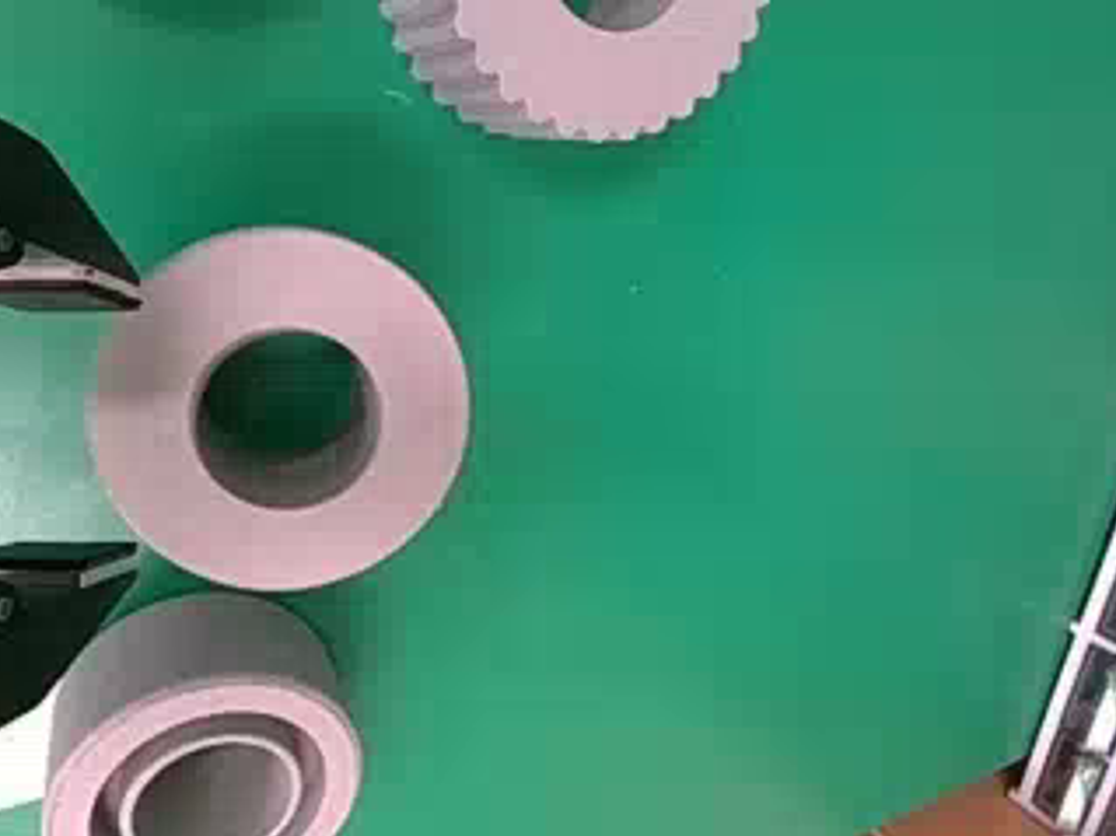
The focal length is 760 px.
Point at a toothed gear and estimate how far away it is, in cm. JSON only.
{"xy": [544, 75], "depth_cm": 19.7}
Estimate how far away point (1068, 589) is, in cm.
50.0
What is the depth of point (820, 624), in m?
0.402
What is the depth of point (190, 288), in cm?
18.8
